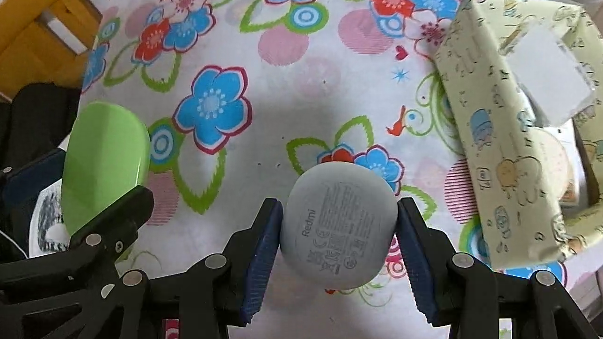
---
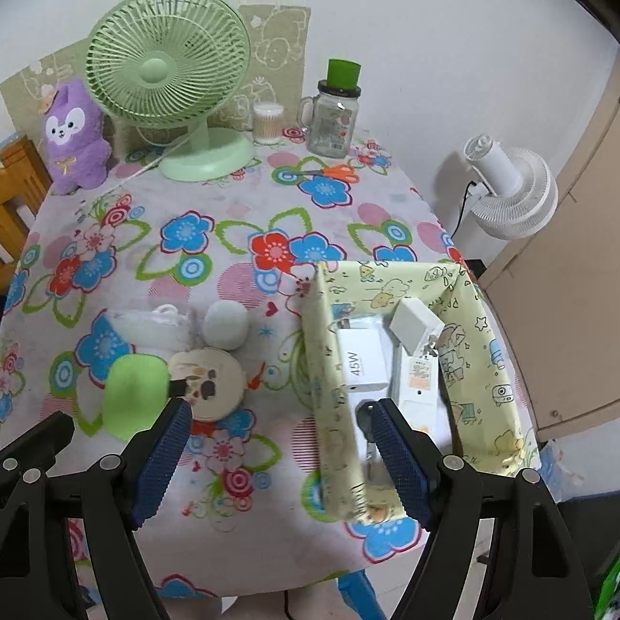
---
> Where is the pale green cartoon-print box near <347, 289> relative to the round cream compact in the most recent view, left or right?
Right.
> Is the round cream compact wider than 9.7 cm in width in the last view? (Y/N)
N.
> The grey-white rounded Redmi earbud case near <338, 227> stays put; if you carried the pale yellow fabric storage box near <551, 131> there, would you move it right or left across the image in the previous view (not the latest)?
Left.
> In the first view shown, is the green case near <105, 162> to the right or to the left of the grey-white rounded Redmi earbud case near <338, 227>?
Left.
